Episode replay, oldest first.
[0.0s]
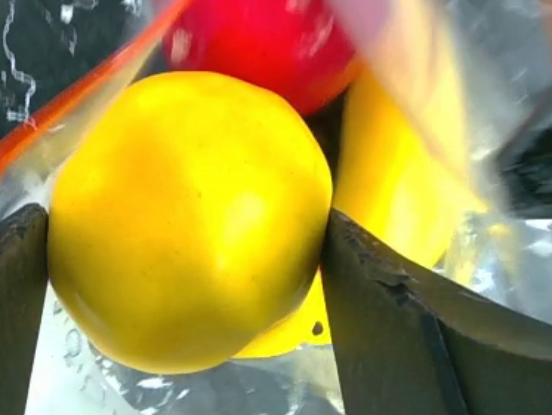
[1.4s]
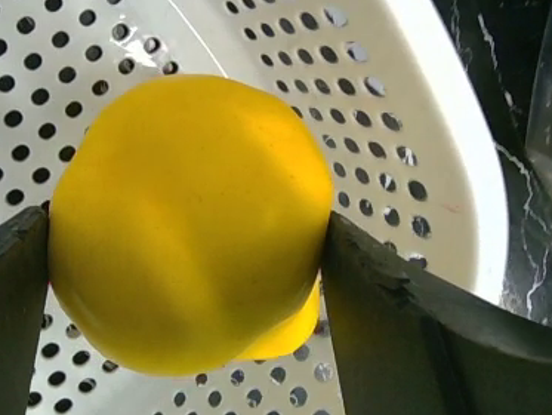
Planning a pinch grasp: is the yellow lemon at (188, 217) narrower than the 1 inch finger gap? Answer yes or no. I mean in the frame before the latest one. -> No
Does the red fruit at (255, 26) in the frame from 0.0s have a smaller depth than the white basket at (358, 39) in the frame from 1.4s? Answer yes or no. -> No
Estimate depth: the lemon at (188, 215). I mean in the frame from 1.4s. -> Approx. 4.9 inches
